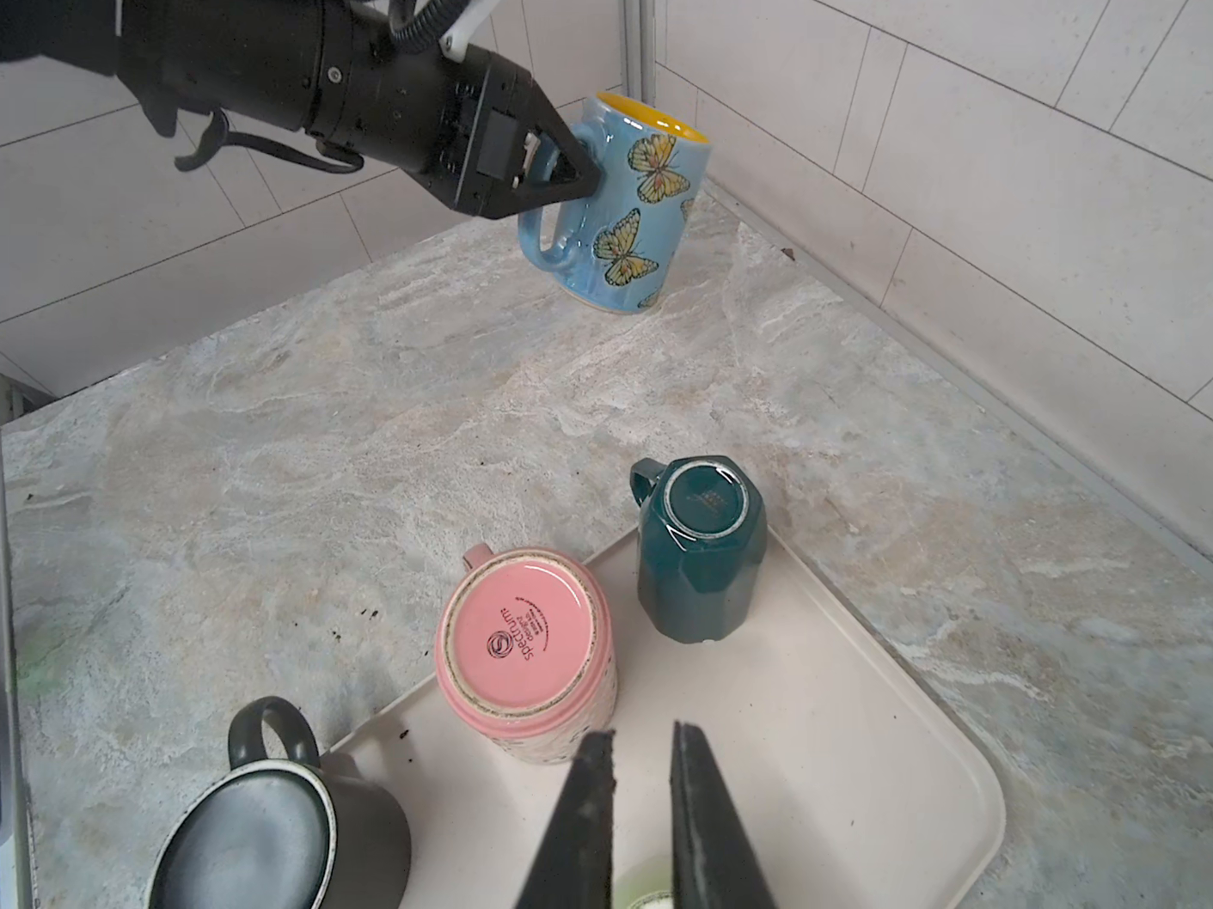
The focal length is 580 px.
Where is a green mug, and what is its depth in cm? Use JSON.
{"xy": [695, 495], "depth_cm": 32.5}
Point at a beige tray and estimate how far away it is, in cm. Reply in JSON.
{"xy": [867, 796], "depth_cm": 33.9}
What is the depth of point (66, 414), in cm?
52.0
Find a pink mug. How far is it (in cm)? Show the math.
Position in the image: (523, 638)
Opposite edges: (435, 647), (614, 662)
Size in pixels = sqrt((614 - 435)^2 + (662 - 647)^2) = 180 px
Actual size: about 8.5 cm
Depth = focal length * actual size / size in pixels = 580 * 8.5 / 180 = 27.4 cm
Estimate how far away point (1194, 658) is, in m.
0.38
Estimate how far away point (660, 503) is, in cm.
32.3
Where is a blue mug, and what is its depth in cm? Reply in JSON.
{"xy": [615, 245], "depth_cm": 36.9}
